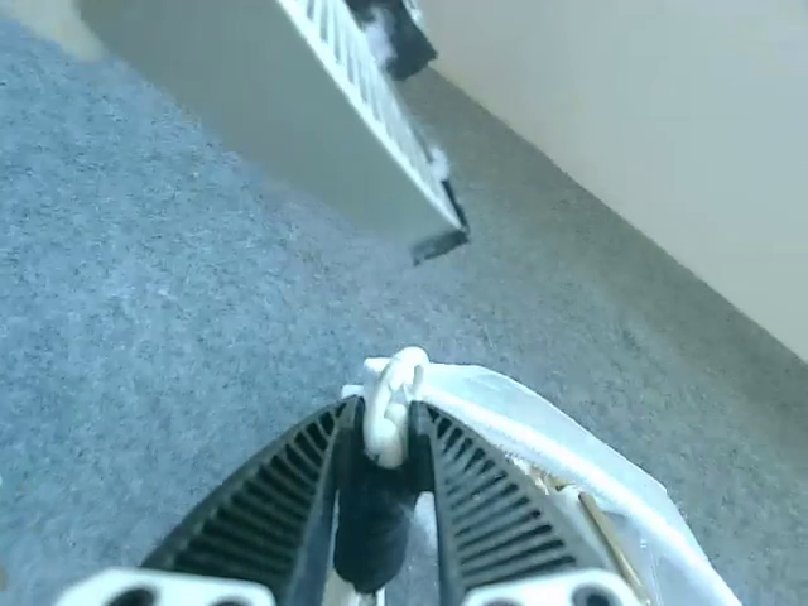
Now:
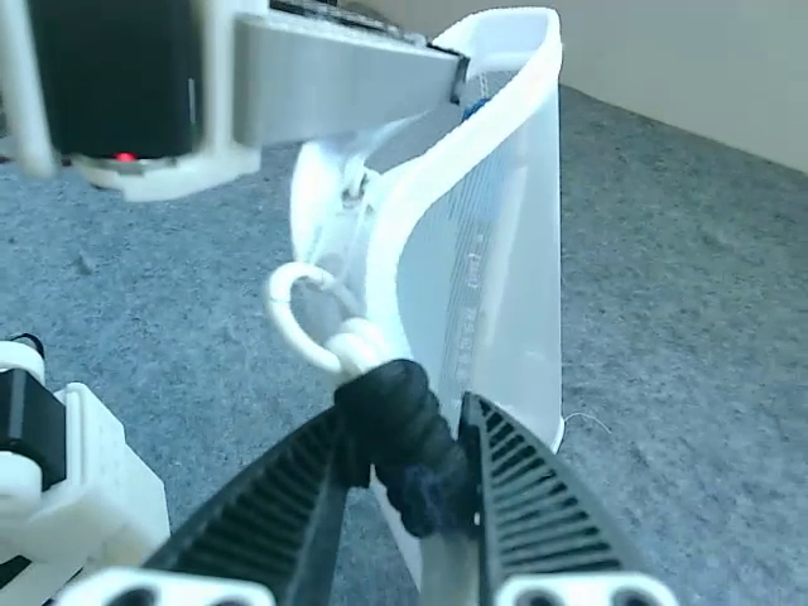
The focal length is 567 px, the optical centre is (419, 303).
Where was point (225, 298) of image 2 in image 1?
[128, 263]
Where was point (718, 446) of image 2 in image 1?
hidden
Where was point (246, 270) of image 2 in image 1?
[161, 239]
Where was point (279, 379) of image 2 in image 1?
[168, 373]
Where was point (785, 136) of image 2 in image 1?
[714, 258]
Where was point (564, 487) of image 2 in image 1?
on the gripper
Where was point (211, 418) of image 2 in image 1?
[74, 401]
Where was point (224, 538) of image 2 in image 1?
on the gripper
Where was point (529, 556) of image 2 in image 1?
on the gripper
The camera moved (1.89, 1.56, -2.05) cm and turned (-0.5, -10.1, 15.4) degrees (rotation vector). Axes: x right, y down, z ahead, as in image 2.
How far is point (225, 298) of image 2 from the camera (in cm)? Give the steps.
In image 1: (128, 263)
Lens distortion: small
With the camera's turn undone = (128, 263) rotated by (0.5, 10.1, -15.4) degrees = (243, 322)
Shift in y = 322 - 298 = 24 px
Pixels from centre = 322 - 303 = 19 px
Depth = (focal length * move down - pixels from centre * move ahead) / shift = (567 * 1.56 - 19 * (-2.05)) / 24 = (884.52 - (-38.95)) / 24 = 923.47 / 24 = 38.5 cm
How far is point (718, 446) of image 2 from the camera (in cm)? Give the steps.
In image 1: hidden, so can't triangulate
Depth by eye ~ 29.8 cm
